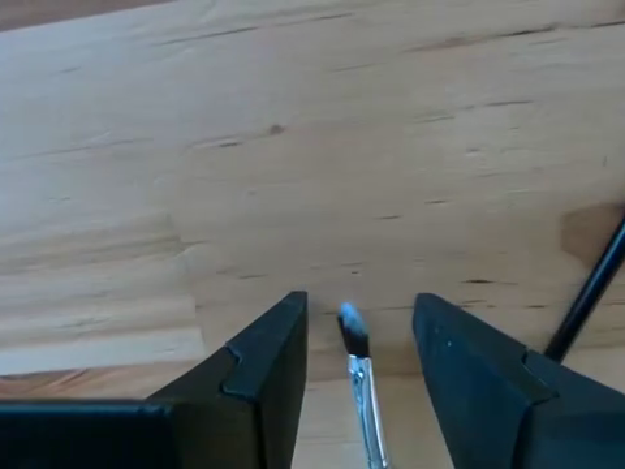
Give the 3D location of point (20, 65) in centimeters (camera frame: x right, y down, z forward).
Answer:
(-6.5, -3.8, 9.5)

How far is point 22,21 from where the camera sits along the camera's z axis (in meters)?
0.092

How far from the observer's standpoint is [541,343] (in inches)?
4.13

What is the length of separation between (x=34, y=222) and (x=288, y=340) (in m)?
0.076

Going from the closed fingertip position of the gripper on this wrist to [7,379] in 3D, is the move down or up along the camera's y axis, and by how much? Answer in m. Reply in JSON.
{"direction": "down", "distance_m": 0.022}

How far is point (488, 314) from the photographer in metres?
0.104

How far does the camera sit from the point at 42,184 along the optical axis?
0.103m

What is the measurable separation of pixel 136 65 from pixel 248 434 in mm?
80

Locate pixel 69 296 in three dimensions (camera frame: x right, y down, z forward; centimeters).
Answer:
(-6.4, 1.6, 11.2)

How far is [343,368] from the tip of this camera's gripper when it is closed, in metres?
0.016

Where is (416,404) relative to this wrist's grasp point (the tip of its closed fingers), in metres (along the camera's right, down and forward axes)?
(0.015, 0.026, 0.004)

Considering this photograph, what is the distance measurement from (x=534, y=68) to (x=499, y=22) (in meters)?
0.012

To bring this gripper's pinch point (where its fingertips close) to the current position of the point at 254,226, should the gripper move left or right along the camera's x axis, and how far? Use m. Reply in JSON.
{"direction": "left", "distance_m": 0.027}

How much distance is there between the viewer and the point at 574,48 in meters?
0.085

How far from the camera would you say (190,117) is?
0.096 metres

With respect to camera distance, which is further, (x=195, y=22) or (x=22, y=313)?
(x=22, y=313)

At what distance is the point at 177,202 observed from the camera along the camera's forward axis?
102 mm

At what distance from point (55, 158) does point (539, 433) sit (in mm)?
111

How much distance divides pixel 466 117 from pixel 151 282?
0.085 meters

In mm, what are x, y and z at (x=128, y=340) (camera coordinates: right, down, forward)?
(-50, 29, 115)

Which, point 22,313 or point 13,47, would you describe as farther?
point 22,313

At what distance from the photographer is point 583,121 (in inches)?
3.50

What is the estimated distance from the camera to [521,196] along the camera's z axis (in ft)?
0.310
